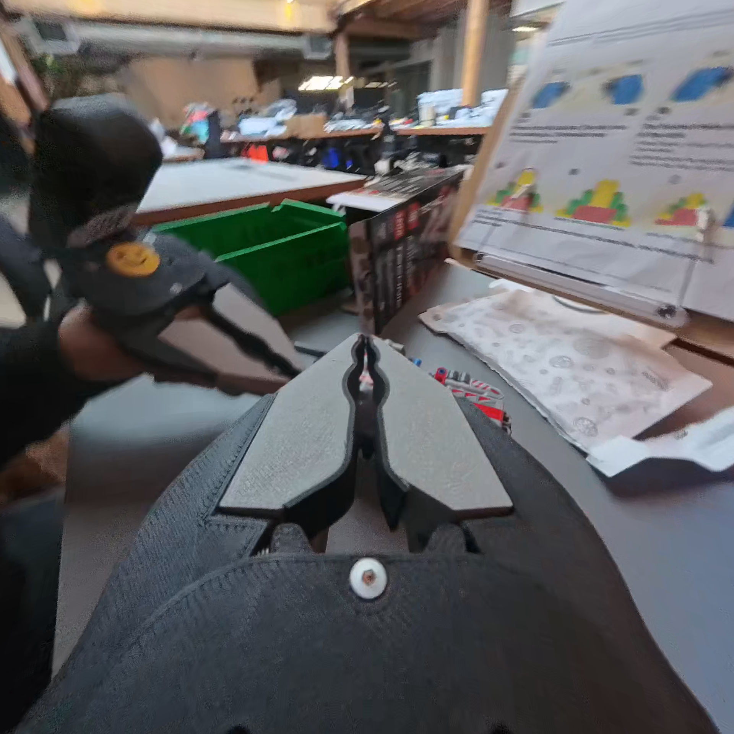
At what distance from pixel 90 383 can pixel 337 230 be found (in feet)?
1.105

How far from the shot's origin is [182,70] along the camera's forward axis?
4971 millimetres

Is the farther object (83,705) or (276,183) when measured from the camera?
(276,183)

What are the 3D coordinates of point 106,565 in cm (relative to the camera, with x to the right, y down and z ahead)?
(-16.9, 12.9, 19.9)

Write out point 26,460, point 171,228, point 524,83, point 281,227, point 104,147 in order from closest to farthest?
1. point 104,147
2. point 524,83
3. point 171,228
4. point 281,227
5. point 26,460

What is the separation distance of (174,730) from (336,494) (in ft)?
0.131

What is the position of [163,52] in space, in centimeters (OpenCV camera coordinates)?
(-316.7, -488.2, 478.1)

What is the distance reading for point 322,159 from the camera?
3.743 metres

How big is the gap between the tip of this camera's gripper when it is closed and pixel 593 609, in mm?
122

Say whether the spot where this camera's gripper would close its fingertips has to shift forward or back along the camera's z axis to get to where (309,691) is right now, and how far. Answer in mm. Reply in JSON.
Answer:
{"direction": "back", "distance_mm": 114}

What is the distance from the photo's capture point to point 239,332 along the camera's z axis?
0.212 m

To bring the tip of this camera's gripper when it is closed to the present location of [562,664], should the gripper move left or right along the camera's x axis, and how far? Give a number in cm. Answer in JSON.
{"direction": "right", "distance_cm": 2.7}

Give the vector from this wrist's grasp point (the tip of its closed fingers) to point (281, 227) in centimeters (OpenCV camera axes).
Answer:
(-16.2, -25.2, 43.3)

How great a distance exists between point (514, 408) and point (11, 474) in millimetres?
1229

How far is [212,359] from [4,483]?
1118mm

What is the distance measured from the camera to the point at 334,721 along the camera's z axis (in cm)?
3.7

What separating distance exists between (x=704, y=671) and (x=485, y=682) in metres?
0.219

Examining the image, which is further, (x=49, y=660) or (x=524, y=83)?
(x=524, y=83)

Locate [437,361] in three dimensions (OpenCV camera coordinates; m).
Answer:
(0.080, -0.006, 0.349)

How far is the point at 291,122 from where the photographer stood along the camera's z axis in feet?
9.915

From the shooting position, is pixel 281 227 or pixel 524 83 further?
pixel 281 227

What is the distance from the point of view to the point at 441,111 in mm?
4933

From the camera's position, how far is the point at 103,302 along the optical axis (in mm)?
171

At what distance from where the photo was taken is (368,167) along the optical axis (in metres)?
3.329

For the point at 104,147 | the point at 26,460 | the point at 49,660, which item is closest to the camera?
the point at 104,147

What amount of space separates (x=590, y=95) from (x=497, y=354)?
286 mm

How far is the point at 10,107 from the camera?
2.993 m
